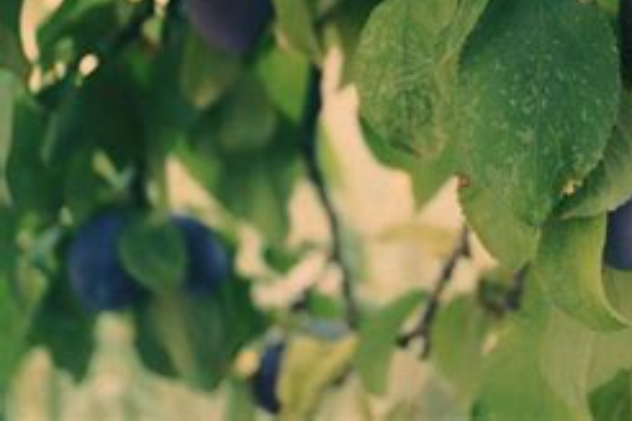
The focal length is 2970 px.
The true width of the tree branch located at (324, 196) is 0.4 centimetres.
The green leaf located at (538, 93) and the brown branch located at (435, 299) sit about 32.0 centimetres from each other.
